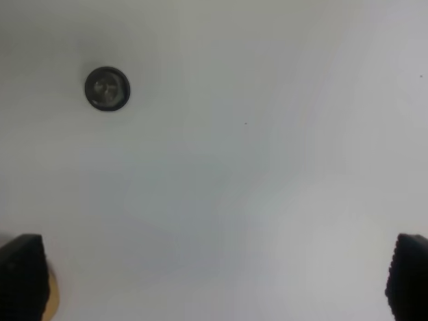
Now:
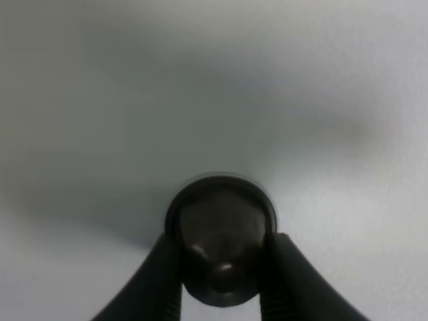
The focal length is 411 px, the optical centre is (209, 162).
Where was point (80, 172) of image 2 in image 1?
[59, 80]
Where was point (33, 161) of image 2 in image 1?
[41, 78]
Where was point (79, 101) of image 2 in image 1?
[56, 52]
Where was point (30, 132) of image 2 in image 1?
[39, 67]
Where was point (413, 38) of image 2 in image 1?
[170, 13]
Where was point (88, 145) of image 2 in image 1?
[61, 69]
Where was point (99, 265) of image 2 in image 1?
[71, 119]
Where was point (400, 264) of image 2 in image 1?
[191, 101]
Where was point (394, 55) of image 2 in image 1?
[164, 20]
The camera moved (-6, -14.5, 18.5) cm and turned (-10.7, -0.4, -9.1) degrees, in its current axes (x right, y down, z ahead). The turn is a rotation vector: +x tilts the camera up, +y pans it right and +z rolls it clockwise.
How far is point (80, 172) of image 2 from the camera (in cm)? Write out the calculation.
Match in image 1: (59, 80)
Lens distortion: small
Corrected for the turn = (59, 80) rotated by (10.7, 0.4, 9.1) degrees = (75, -28)
Disparity in y = -28 - 172 = -200 px
Pixels from centre = -28 - 162 = -190 px
Depth = (focal length × move down - pixels from centre × move ahead) / disparity = (411 × (-14.5) - (-190) × 18.5) / (-200) = (-5959.5 - (-3515)) / (-200) = -2444.5 / (-200) = 12.2 cm
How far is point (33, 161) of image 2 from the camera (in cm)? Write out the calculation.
Match in image 1: (41, 78)
Lens distortion: small
Corrected for the turn = (41, 78) rotated by (10.7, 0.4, 9.1) degrees = (56, -33)
Disparity in y = -33 - 161 = -194 px
Pixels from centre = -33 - 162 = -195 px
Depth = (focal length × move down - pixels from centre × move ahead) / disparity = (411 × (-14.5) - (-195) × 18.5) / (-194) = (-5959.5 - (-3607.5)) / (-194) = -2352 / (-194) = 12.1 cm
